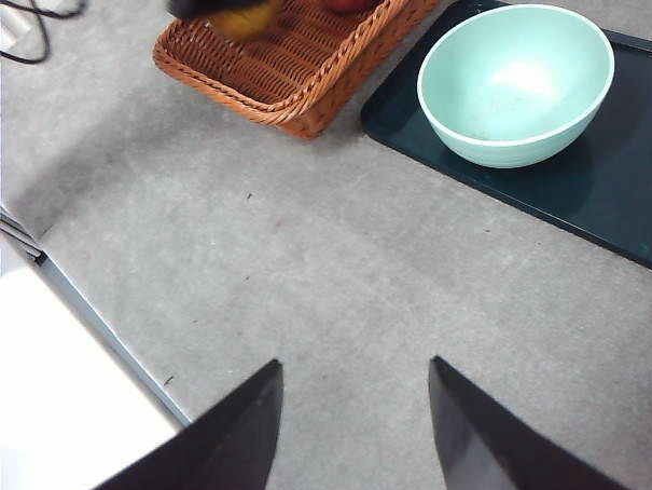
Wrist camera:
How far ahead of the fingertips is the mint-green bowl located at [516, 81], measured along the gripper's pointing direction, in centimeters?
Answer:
28.4 cm
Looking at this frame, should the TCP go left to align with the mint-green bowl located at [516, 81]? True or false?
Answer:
false
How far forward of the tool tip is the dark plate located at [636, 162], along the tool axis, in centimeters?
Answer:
21.8 cm
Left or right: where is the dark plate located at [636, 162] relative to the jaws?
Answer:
right
